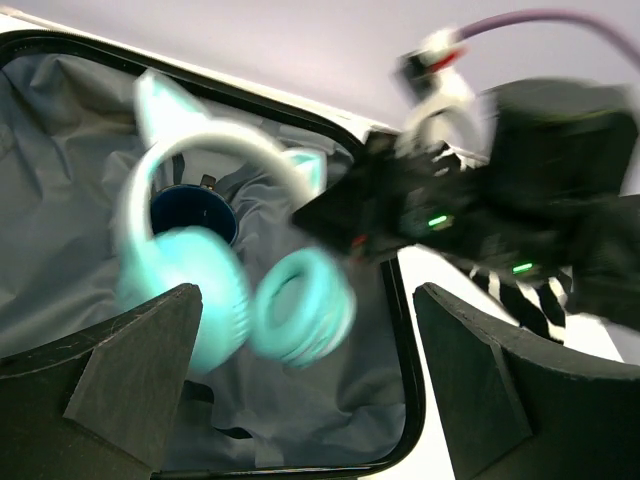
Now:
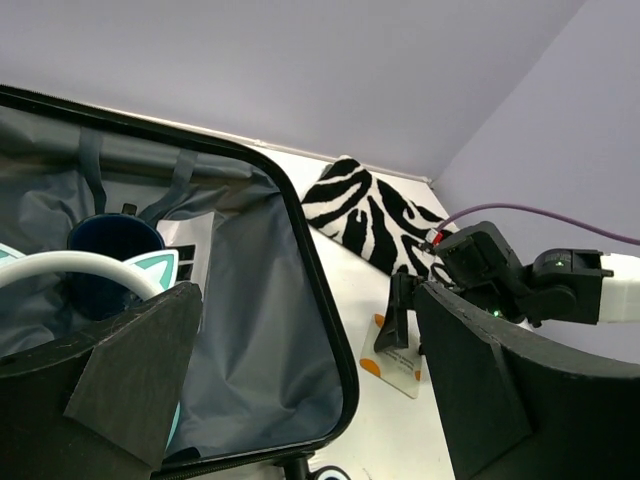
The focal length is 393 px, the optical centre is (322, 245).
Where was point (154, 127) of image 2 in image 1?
[239, 94]
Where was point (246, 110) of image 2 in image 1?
[334, 78]
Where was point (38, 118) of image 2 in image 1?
[128, 77]
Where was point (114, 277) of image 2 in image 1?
hidden
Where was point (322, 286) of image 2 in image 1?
[397, 289]
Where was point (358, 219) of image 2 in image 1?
hidden
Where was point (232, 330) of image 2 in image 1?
hidden
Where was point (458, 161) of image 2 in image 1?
hidden
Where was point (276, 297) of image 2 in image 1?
hidden
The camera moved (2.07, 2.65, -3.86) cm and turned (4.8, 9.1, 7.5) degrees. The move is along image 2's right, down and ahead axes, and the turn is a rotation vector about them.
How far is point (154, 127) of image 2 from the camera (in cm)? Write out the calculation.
Same point in image 1: (239, 94)
Lens distortion: small
Corrected for the turn = (239, 94) rotated by (-4.8, -9.1, -7.5) degrees = (157, 140)
Disparity in y = 140 - 127 = 13 px
Pixels from centre = 140 - 245 = -105 px
Depth = (focal length * move down - pixels from centre * move ahead) / disparity = (393 * 2.65 - (-105) * (-3.86)) / 13 = (1041.45 - 405.3) / 13 = 636.15 / 13 = 48.9 cm
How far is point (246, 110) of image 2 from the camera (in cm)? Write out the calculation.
Same point in image 1: (334, 78)
Lens distortion: small
Corrected for the turn = (334, 78) rotated by (-4.8, -9.1, -7.5) degrees = (253, 118)
Disparity in y = 118 - 110 = 8 px, too small to triangulate
Estimated depth: about 78.1 cm
